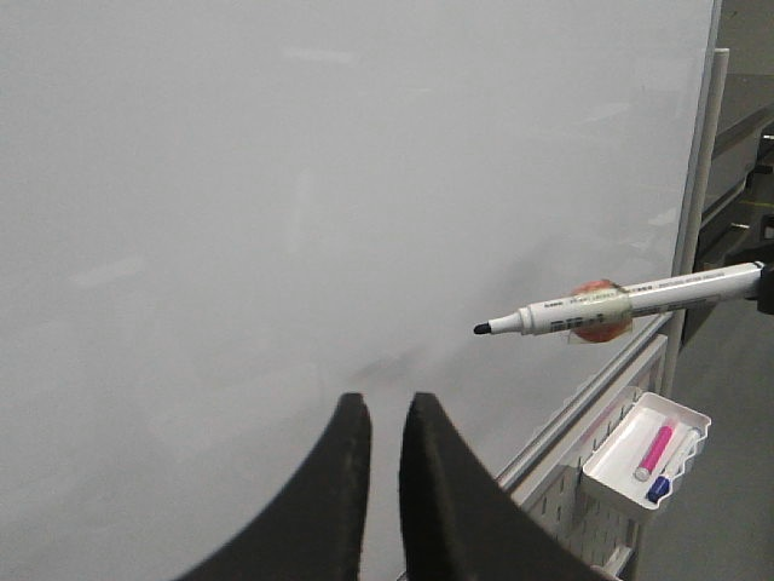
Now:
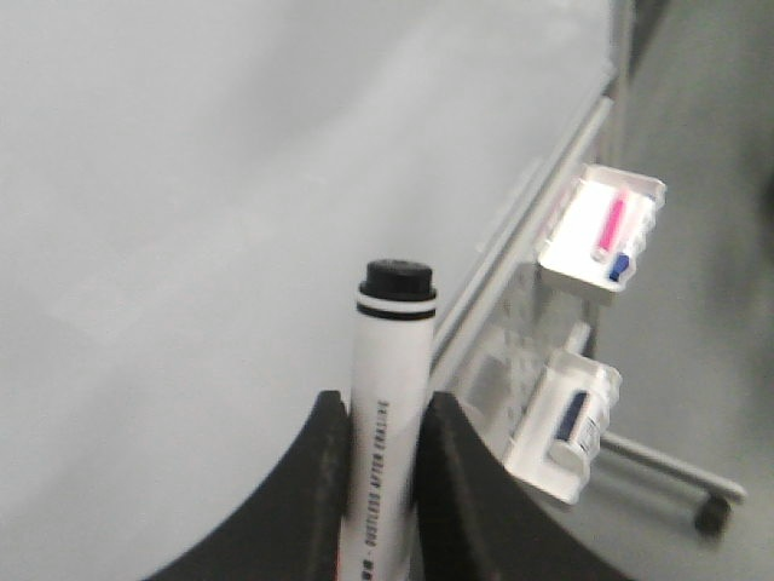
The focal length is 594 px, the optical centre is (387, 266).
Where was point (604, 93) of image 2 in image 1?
[659, 331]
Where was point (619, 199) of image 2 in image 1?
[667, 426]
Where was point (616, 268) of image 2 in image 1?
[654, 489]
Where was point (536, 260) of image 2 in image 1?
[579, 466]
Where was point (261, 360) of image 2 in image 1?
hidden
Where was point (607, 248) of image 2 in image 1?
[650, 470]
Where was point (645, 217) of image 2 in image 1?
[688, 446]
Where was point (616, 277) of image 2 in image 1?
[655, 499]
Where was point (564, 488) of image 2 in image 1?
out of view
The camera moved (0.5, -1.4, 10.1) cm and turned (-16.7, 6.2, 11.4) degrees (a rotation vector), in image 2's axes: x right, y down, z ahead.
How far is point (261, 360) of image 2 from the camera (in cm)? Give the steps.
In image 1: hidden, so can't triangulate
Depth ≈ 25.9 cm
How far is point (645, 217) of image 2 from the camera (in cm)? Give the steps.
In image 1: (688, 446)
Lens distortion: small
Corrected for the turn = (688, 446) rotated by (16.7, -6.2, -11.4) degrees = (614, 213)
Disparity in x = 614 − 645 = -31 px
Pixels from centre = 614 − 387 = 227 px
Depth = (focal length × move right − pixels from centre × move ahead) ÷ disparity = (594 × 0.5 − 227 × 10.1) ÷ (-31) = (297 − 2292.7) ÷ (-31) = -1995.7 ÷ (-31) = 64.4 cm
